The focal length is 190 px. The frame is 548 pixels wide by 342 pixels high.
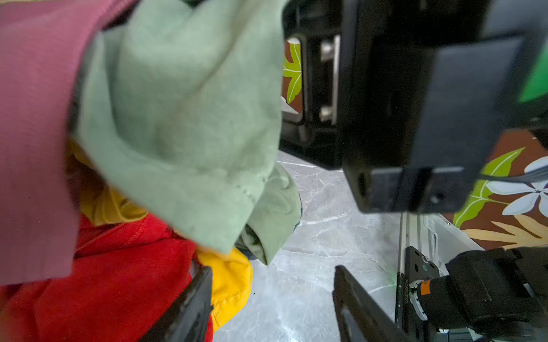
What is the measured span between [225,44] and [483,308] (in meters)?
0.378

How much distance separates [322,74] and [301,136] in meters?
0.026

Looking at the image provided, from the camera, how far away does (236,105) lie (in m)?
0.061

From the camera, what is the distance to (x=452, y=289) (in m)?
0.277

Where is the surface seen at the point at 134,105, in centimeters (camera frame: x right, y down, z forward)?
(-4.4, -1.9, 6.1)

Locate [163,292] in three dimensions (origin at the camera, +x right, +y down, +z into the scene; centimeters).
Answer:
(-8.1, 8.6, 14.2)

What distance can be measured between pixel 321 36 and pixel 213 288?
0.728 ft

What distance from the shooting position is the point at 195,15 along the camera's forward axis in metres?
0.065

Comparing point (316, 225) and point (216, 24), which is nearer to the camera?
point (216, 24)

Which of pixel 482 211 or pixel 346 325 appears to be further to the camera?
pixel 482 211

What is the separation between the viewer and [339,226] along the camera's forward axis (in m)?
0.367

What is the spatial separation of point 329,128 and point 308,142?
0.45 inches

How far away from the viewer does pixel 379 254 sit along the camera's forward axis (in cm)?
36.5

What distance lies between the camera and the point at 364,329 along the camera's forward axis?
0.214 ft

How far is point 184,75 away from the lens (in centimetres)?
5.9

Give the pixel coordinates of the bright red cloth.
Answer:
(118,281)

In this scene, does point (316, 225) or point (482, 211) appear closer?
point (316, 225)

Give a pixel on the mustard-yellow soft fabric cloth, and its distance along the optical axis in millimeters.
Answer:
(231, 275), 203 millimeters

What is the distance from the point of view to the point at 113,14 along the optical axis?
2.39 inches
